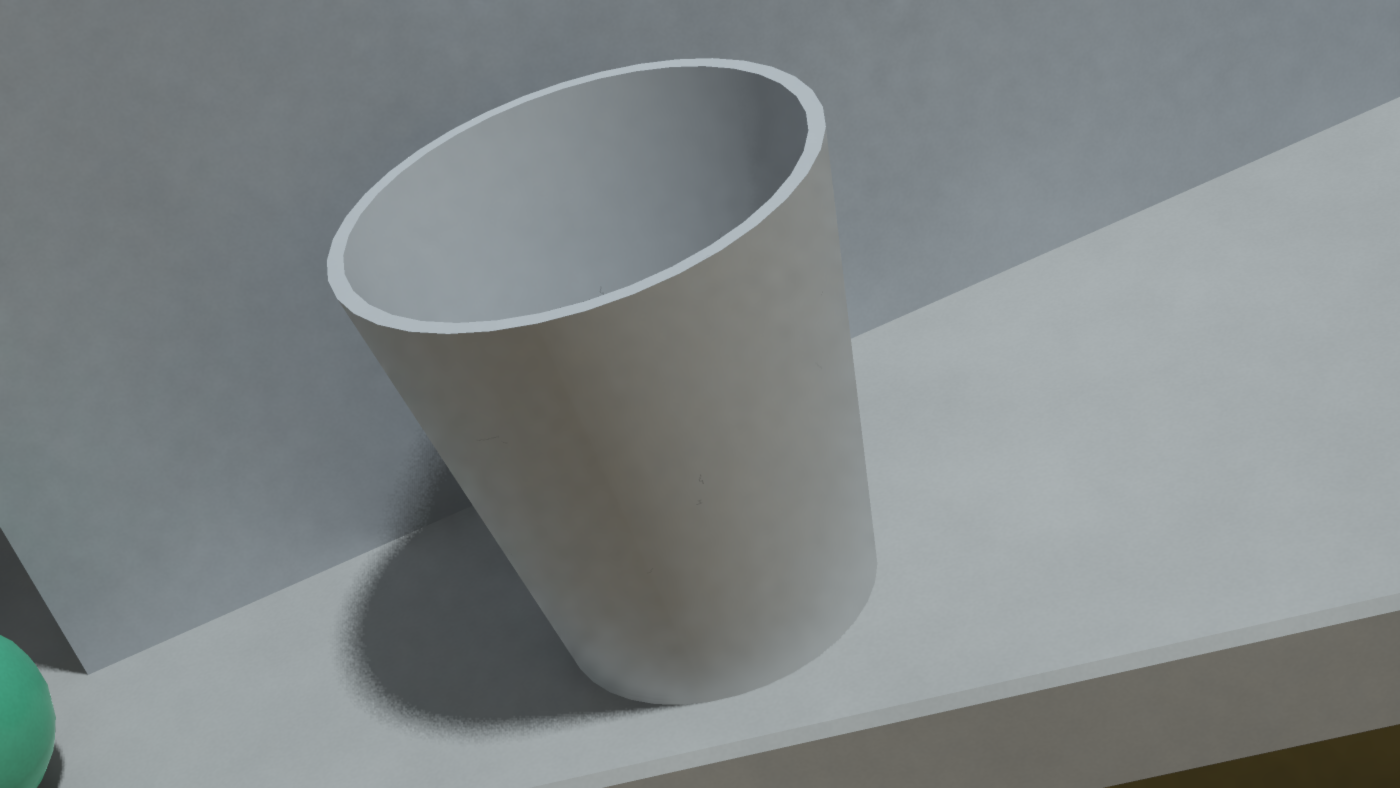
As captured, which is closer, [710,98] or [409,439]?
[710,98]

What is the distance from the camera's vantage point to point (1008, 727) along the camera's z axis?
0.362 meters

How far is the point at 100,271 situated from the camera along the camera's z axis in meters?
0.403

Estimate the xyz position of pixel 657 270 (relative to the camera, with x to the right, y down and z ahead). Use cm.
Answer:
(-0.8, -2.4, 40.4)

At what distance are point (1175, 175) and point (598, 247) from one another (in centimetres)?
14.9

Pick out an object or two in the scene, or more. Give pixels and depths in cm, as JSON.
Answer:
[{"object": "cup", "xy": [649, 394], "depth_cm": 32.8}]

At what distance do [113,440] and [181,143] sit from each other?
0.214 feet

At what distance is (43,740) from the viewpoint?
0.398 m

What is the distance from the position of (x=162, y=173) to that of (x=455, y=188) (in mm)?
59

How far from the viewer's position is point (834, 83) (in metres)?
0.435

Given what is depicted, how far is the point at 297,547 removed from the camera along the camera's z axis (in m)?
0.444

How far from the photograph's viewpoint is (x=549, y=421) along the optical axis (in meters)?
0.331

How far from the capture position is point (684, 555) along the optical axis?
35.1 cm

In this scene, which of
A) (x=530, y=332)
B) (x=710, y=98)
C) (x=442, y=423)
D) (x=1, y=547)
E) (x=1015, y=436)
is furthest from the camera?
(x=1, y=547)

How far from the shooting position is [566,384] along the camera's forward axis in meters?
0.325

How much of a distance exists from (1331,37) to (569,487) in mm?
231

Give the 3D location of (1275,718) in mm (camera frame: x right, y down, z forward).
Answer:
(101, 57, 361)

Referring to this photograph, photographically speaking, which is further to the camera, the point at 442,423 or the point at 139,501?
the point at 139,501
